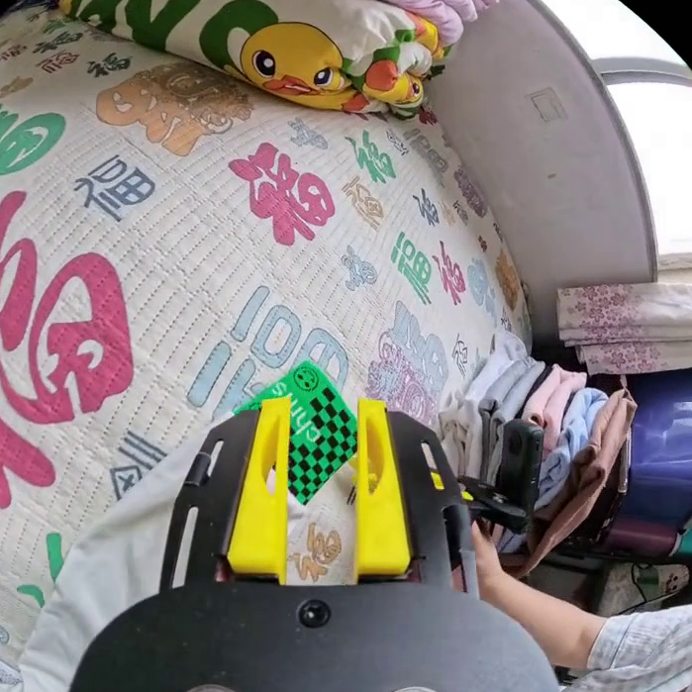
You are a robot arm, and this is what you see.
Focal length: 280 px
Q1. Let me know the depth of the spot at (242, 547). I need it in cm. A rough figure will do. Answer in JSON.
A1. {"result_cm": 5}

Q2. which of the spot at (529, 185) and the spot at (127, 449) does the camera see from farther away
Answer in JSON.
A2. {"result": "spot at (529, 185)"}

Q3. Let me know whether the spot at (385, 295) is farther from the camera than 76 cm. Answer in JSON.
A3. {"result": false}

